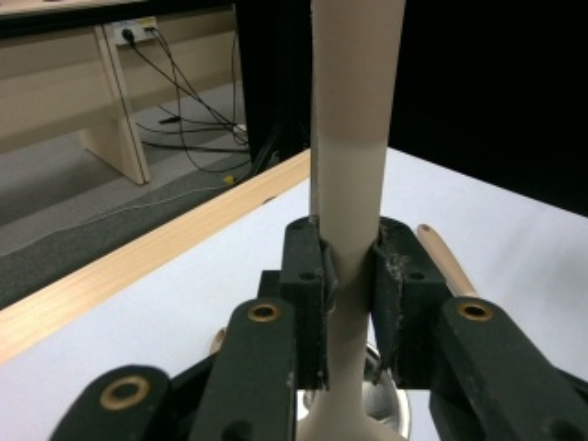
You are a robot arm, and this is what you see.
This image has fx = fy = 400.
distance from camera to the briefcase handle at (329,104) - Not in view.
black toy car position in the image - Not in the image.
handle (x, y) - (346,276)
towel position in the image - Not in this picture.
